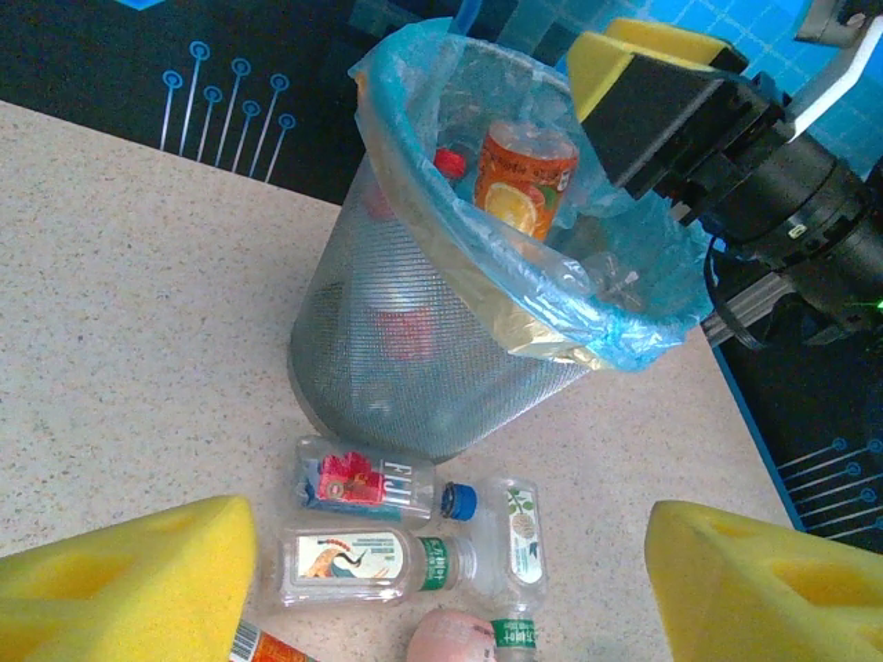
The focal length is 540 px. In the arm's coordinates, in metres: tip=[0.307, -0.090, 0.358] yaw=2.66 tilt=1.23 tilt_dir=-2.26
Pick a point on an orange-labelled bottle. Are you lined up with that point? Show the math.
Orange-labelled bottle: pixel (526, 171)
Going straight down, the gripper lands: below the picture
Gap right in the picture ≈ 0.092 m
Gap up in the picture ≈ 0.268 m
Picture right, in the arm's axes = (cos(yaw), sin(yaw)) = (cos(2.66), sin(2.66)) = (-0.886, 0.463)
Picture up, in the arm's axes = (-sin(yaw), cos(yaw)) = (-0.463, -0.886)
Move = gap right × picture right + gap up × picture up = 0.092 × (-0.886, 0.463) + 0.268 × (-0.463, -0.886) = (-0.206, -0.195) m
Target = tip + move = (0.307, -0.090) + (-0.206, -0.195) = (0.101, -0.285) m
Length of the move = √((-0.206)² + (-0.195)²) = 0.284 m
Lined up (within 0.02 m)? 0.284 ≥ 0.02, so no
